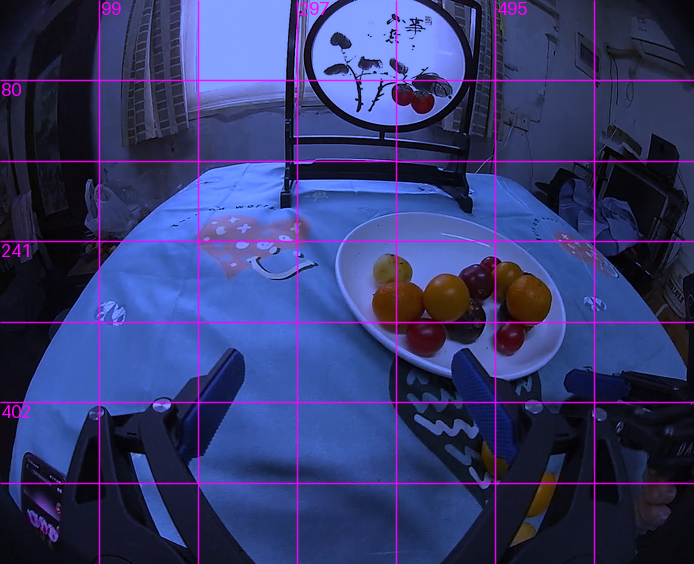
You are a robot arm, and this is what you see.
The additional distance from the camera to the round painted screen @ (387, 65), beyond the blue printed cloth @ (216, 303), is twelve centimetres.
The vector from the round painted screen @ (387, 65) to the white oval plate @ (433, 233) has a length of thirty-two centimetres.
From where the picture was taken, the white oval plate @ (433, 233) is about thirty-five centimetres away.
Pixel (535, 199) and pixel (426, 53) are forty-seven centimetres apart.
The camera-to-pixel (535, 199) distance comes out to fifty-six centimetres.
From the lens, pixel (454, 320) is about twenty-one centimetres away.
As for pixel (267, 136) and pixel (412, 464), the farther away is pixel (267, 136).
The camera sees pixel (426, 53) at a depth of thirty-four centimetres.
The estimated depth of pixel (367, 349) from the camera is twenty-one centimetres.
